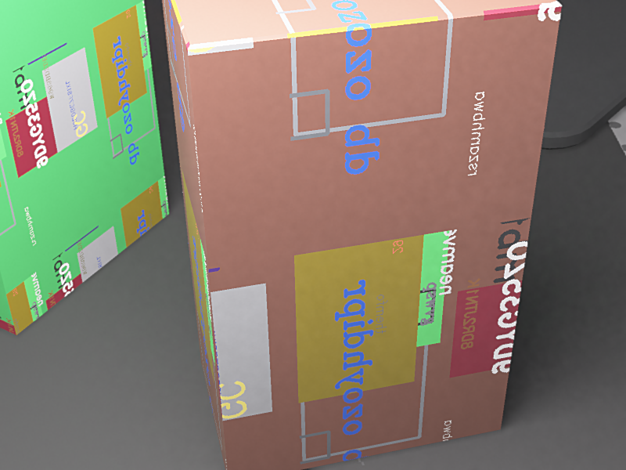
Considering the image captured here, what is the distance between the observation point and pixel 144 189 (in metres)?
0.43

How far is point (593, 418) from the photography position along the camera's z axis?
34.9 cm

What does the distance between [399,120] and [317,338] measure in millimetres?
76

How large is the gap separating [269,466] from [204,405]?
4.2 centimetres

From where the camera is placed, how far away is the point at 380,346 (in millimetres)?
307

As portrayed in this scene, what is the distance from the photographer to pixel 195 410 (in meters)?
0.35

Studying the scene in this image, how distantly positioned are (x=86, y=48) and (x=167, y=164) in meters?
0.12

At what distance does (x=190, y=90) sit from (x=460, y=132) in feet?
0.24

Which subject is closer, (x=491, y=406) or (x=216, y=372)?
(x=216, y=372)

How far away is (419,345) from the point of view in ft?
1.02

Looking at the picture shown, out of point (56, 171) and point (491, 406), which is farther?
point (56, 171)

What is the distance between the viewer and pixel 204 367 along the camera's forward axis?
14.09 inches

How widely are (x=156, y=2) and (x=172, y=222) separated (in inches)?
10.04

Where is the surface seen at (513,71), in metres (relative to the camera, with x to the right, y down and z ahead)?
(0.053, -0.043, 0.260)

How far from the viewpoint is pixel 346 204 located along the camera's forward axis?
10.71 inches

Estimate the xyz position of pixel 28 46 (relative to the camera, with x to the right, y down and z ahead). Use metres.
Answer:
(-0.100, -0.066, 0.347)

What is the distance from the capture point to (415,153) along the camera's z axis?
26.8cm

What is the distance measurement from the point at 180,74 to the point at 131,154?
156 millimetres

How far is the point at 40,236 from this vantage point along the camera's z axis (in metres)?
0.38

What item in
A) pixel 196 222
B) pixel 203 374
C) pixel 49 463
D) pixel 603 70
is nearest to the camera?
pixel 196 222

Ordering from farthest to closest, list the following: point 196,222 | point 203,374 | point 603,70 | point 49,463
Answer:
point 603,70 → point 203,374 → point 49,463 → point 196,222

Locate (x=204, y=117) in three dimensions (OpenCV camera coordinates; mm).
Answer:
(-27, -29, 246)

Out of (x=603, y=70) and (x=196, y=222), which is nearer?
(x=196, y=222)
